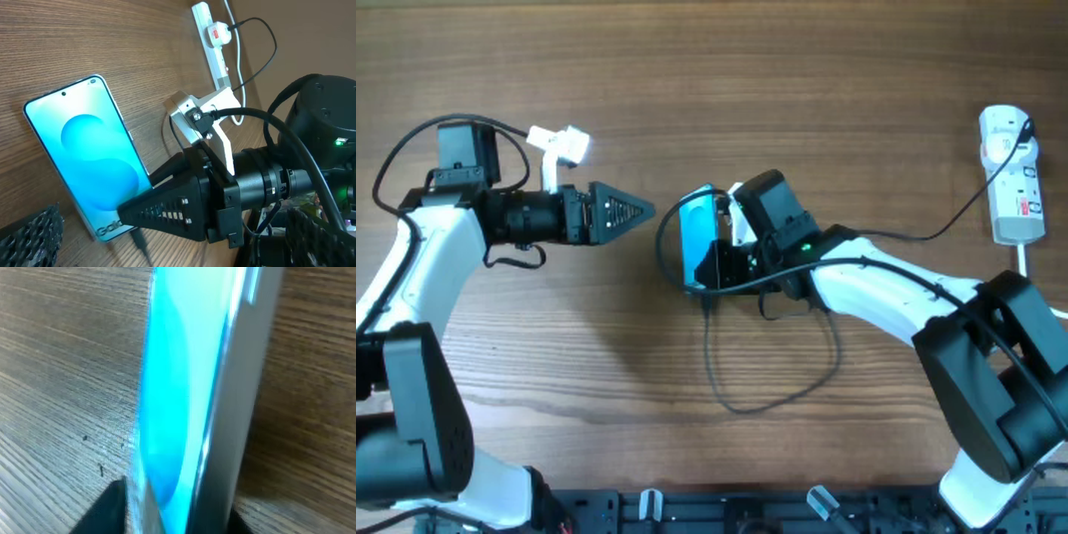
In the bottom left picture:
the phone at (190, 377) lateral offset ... right by 0.007 meters
